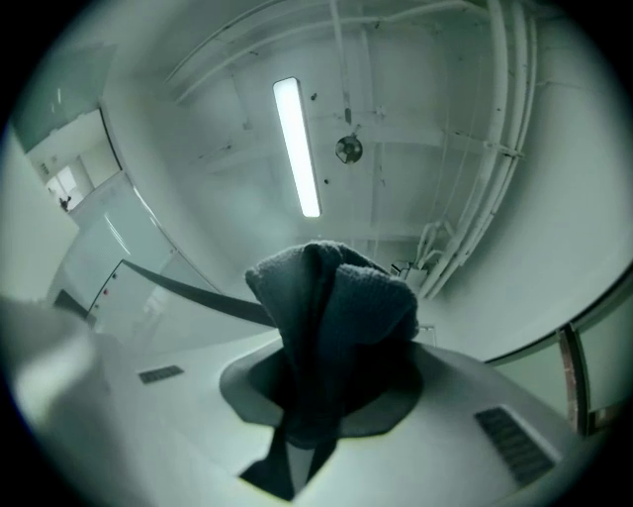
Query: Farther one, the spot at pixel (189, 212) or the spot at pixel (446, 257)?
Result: The spot at pixel (189, 212)
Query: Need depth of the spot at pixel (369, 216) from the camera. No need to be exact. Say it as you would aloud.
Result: Two hundred twenty-four centimetres
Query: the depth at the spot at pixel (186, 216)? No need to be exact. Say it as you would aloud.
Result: One hundred eighty-one centimetres
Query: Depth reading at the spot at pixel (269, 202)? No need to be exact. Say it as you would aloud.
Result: Two hundred forty-seven centimetres
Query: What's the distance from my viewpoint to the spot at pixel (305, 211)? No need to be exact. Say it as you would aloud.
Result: One hundred forty-six centimetres
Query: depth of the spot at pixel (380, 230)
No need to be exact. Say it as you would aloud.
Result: Two hundred thirty-six centimetres
